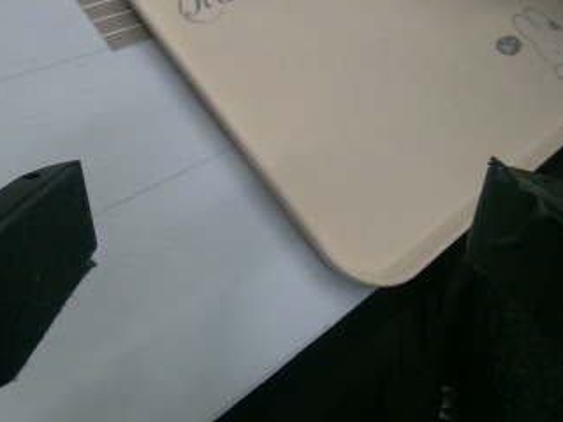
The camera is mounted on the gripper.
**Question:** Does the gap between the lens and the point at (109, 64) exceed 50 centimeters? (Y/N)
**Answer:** N

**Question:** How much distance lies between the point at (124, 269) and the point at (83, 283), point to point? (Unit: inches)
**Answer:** 0.7 inches

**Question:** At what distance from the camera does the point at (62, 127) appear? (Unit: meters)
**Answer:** 0.188 meters

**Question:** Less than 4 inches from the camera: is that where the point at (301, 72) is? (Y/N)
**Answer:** N

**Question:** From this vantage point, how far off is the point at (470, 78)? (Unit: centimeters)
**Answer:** 29.5 centimeters

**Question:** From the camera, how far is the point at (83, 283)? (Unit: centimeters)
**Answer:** 16.0 centimeters

